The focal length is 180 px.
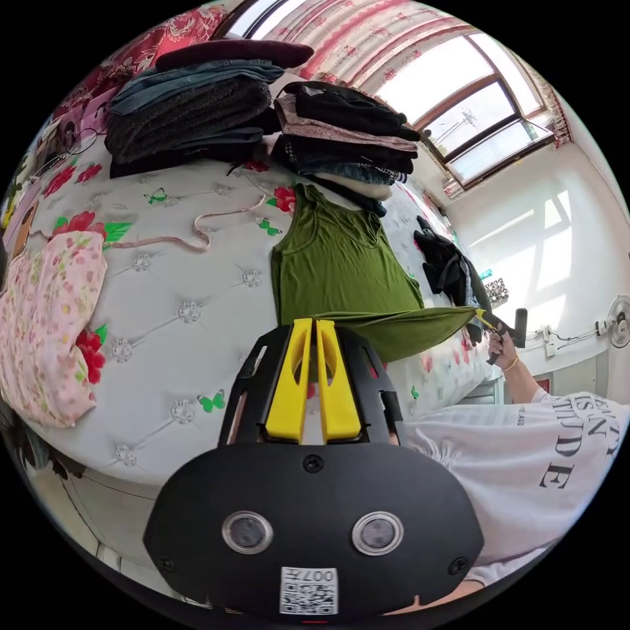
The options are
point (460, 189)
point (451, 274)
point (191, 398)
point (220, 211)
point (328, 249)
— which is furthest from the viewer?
point (460, 189)

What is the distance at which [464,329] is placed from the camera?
968mm

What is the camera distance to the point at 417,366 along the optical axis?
54.1cm

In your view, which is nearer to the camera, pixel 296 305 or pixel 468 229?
pixel 296 305

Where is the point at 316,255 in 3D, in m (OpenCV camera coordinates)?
(-0.003, -0.162, 0.443)

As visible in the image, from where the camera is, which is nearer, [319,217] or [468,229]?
[319,217]

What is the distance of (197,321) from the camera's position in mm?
272

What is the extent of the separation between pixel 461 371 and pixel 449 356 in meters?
0.199

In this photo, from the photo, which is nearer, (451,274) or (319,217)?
(319,217)

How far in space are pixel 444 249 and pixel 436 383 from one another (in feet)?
2.457

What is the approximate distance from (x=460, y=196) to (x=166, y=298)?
3205mm

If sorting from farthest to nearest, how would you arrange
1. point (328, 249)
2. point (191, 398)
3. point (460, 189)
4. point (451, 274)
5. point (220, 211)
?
1. point (460, 189)
2. point (451, 274)
3. point (328, 249)
4. point (220, 211)
5. point (191, 398)

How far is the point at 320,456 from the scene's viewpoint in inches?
1.91

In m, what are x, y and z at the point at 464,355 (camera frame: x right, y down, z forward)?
(0.866, 0.204, 0.867)

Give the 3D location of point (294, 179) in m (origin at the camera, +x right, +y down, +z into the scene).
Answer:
(-0.080, -0.479, 0.516)

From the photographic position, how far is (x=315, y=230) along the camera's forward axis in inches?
18.37

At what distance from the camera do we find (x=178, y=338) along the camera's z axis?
0.247 meters

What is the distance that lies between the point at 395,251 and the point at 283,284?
1.854 ft

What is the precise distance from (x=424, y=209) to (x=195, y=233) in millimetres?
1937

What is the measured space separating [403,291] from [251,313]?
0.527 m

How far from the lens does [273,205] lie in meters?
0.435

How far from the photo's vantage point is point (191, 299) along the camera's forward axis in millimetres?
274

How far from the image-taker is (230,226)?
35.0cm
